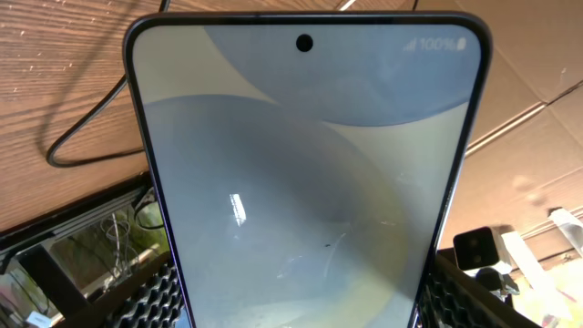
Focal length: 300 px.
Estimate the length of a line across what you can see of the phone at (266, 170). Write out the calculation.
True size ≈ 7.3 cm
Edges: (150, 170), (458, 170)
Size in pixels = 458 - 150 = 308 px
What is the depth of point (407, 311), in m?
0.091
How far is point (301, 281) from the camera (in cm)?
8.7
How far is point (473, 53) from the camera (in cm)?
5.6
